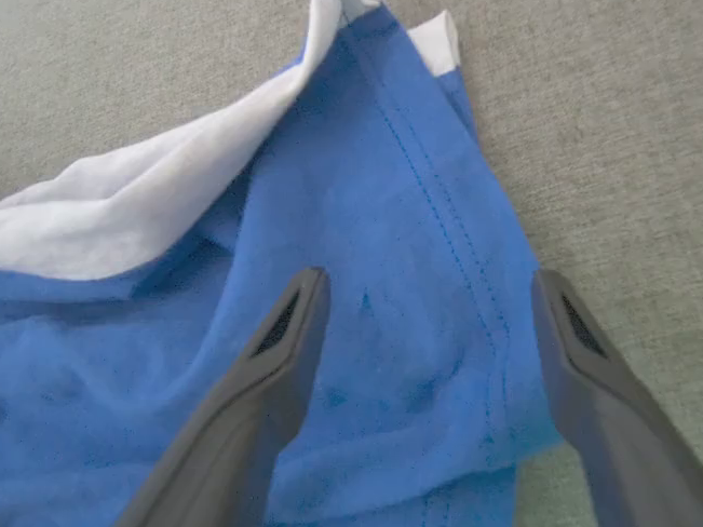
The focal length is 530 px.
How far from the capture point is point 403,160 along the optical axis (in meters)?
0.141

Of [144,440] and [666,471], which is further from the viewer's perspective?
[144,440]

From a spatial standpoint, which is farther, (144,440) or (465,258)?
(144,440)

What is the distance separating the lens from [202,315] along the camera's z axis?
0.159m

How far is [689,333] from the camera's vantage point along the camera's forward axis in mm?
113

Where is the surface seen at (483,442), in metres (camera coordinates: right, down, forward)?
(0.028, 0.039, 0.116)

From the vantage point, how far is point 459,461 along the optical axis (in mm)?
119

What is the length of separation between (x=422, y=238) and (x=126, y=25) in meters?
0.200

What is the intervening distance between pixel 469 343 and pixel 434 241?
0.026 m

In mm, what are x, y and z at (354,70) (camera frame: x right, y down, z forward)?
(1, -58, 158)

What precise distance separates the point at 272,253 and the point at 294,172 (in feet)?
0.080

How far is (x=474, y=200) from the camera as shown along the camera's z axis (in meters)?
0.131

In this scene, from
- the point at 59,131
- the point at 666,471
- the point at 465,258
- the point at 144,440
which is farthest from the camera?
the point at 59,131

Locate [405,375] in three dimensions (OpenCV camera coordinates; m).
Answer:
(0.013, 0.026, 0.128)

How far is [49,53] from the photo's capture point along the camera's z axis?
0.916ft

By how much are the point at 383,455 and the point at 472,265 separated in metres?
0.048

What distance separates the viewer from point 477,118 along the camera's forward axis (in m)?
0.149

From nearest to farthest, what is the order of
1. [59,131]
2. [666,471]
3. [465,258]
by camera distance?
[666,471]
[465,258]
[59,131]

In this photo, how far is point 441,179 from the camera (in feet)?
0.443

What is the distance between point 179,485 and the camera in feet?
0.232

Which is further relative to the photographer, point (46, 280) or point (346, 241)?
point (46, 280)

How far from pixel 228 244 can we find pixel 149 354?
3.5 cm
